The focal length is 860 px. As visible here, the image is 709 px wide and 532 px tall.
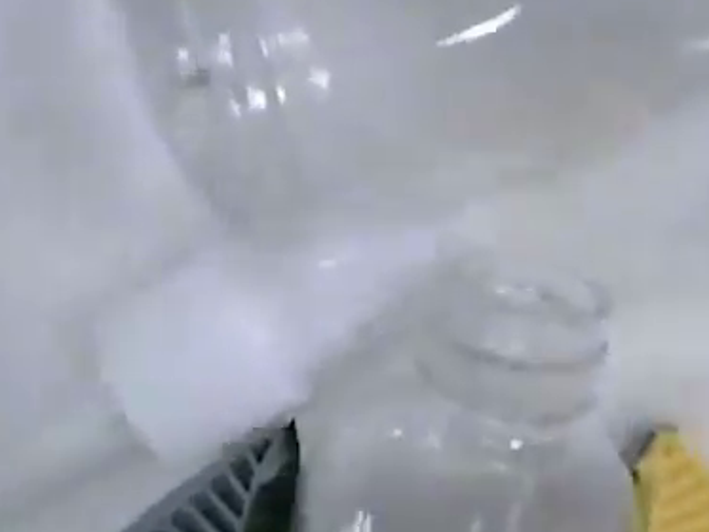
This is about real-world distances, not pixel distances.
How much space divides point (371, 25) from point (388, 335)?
42 mm

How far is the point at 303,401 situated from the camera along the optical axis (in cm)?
12.5

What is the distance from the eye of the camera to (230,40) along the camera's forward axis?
0.372 ft

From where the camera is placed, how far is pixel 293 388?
0.126 meters

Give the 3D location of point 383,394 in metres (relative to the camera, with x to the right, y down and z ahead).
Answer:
(0.004, 0.019, 0.123)

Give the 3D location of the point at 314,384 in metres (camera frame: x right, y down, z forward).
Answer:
(-0.006, 0.017, 0.125)

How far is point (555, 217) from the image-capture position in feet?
0.379

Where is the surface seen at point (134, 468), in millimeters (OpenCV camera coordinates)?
(-35, 32, 135)

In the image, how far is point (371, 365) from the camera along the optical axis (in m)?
0.123

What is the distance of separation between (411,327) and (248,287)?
2.4 cm

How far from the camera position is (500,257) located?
0.118m

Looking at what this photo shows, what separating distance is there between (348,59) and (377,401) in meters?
0.047

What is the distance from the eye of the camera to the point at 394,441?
0.122 metres

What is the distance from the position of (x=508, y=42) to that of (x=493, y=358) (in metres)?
0.042

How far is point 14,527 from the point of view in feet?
0.464

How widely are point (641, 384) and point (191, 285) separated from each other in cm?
6.6

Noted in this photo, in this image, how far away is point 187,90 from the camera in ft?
0.381
